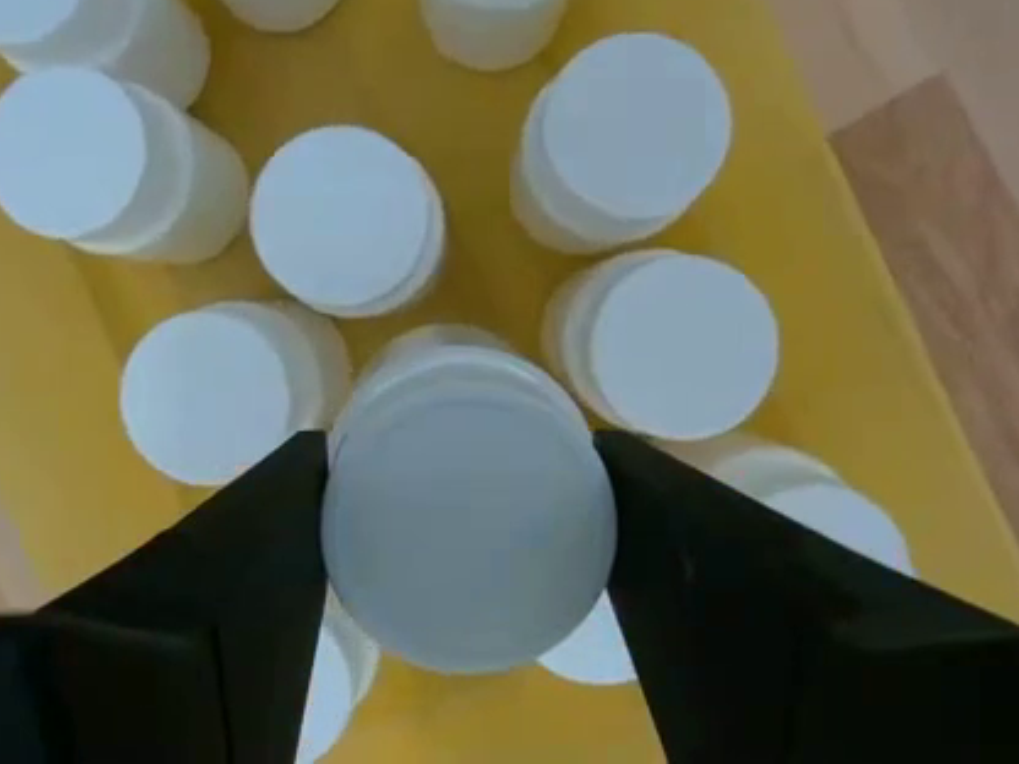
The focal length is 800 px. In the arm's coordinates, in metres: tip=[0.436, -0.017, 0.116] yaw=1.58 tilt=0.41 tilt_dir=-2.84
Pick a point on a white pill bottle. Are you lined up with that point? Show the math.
White pill bottle: at (464, 522)
Going straight down, the gripper lands at: (471, 469)
Gap right in the image ≈ -0.001 m
Gap up in the image ≈ -0.004 m
Image right, in the arm's axes = (cos(yaw), sin(yaw)) = (cos(1.58), sin(1.58)) = (-0.009, 1.000)
Image up, in the arm's axes = (-sin(yaw), cos(yaw)) = (-1.000, -0.009)
Move = gap right · image right + gap up · image up = -0.001 · (-0.009, 1.000) + (-0.004) · (-1.000, -0.009) = (0.004, -0.001) m
New position = tip + move = (0.436, -0.017) + (0.004, -0.001) = (0.440, -0.018) m
Distance to move = √(0.004² + (-0.001)²) = 0.004 m
Lined up (within 0.02 m)? 0.004 < 0.02, so yes
